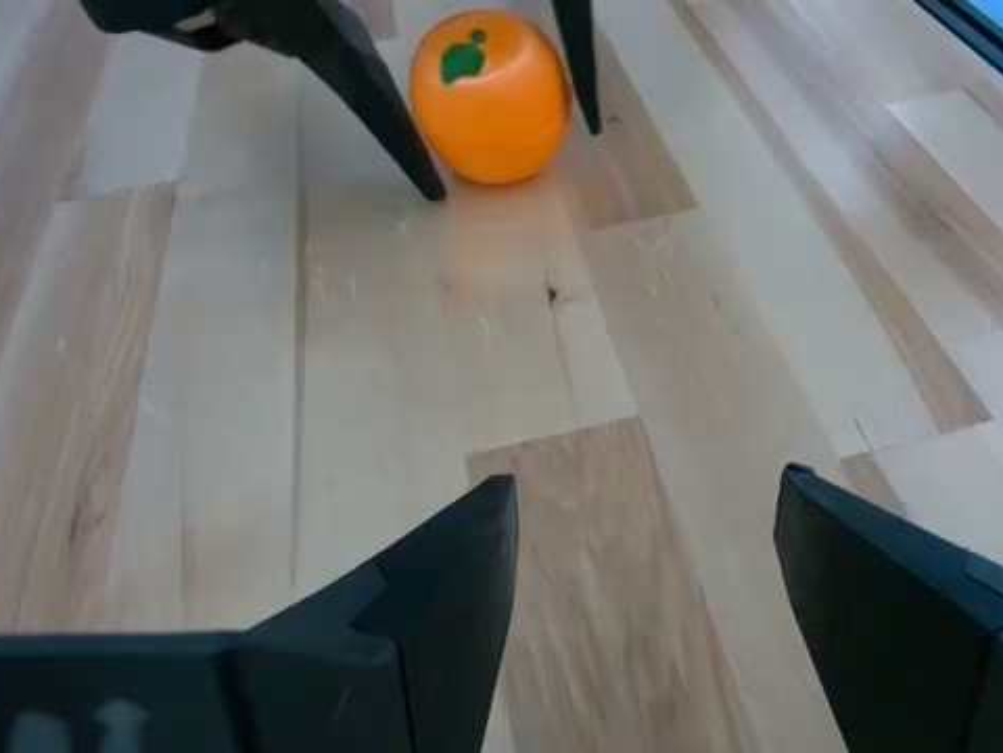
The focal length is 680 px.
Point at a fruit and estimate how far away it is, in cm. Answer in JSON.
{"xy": [490, 95], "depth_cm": 20.7}
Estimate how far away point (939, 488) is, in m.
0.167
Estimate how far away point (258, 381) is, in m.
0.197
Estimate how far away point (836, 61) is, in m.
0.287
